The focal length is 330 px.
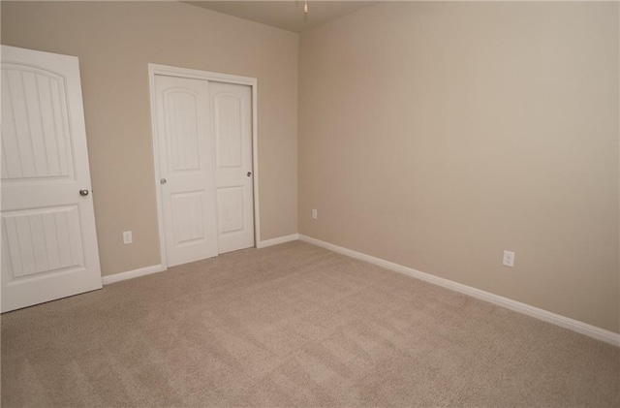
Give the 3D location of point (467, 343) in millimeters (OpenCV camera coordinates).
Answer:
(1034, 916, 2186)

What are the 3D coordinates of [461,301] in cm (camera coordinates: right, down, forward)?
(126, 81, 276)

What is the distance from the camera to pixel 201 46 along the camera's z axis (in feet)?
11.0

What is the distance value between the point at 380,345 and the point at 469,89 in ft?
6.84

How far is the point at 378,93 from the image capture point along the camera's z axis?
334cm

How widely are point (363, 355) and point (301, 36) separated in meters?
3.64

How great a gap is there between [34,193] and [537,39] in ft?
12.7

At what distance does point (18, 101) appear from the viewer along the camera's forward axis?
244 cm

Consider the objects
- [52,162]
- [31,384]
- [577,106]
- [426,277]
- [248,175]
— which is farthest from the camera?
[248,175]

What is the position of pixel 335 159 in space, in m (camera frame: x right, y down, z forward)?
(0.30, -0.52, 3.89)

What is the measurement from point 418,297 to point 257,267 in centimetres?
163

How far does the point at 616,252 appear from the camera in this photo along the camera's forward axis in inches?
84.0

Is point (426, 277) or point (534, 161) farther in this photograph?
point (426, 277)

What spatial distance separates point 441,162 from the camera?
9.61ft

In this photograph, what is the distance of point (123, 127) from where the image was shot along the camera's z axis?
3008mm

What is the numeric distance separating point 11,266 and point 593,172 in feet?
13.8

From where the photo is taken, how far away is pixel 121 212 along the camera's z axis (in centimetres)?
309

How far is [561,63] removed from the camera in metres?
2.22

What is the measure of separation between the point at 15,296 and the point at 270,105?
299cm

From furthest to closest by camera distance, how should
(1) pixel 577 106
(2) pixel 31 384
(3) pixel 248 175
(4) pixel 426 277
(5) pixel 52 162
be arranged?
(3) pixel 248 175 → (4) pixel 426 277 → (5) pixel 52 162 → (1) pixel 577 106 → (2) pixel 31 384

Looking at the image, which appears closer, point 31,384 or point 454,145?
point 31,384

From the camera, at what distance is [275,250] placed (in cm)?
408
